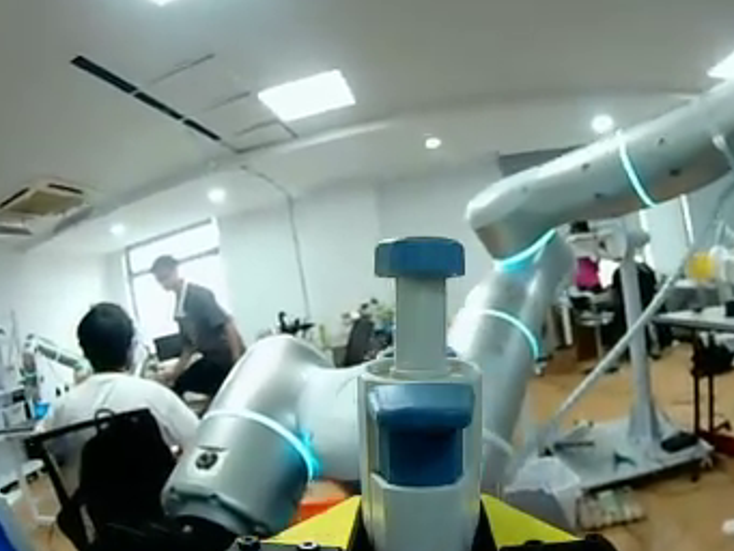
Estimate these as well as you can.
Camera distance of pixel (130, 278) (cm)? Around 593.4 centimetres
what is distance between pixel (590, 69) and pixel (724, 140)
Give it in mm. Around 3566 millimetres
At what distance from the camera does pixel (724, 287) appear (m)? Around 3.308 metres
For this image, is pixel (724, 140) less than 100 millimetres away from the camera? No
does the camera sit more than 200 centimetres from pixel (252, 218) Yes
